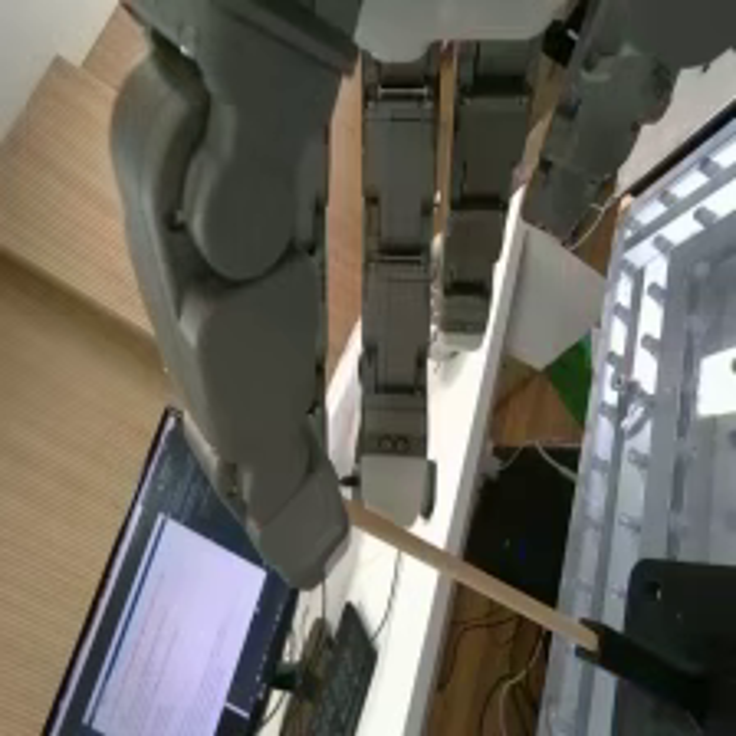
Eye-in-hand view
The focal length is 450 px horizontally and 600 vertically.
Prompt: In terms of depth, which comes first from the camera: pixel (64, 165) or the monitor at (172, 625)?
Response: The monitor at (172, 625)

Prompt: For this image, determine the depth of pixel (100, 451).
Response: About 230 centimetres

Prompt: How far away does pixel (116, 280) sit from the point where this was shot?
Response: About 231 centimetres

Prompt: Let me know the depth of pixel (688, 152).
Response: About 27 centimetres

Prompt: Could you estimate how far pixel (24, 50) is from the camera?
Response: About 235 centimetres

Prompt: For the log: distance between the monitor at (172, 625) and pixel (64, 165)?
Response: About 230 centimetres

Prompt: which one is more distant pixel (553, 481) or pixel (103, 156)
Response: Pixel (103, 156)

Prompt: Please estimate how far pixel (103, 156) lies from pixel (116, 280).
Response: About 55 centimetres

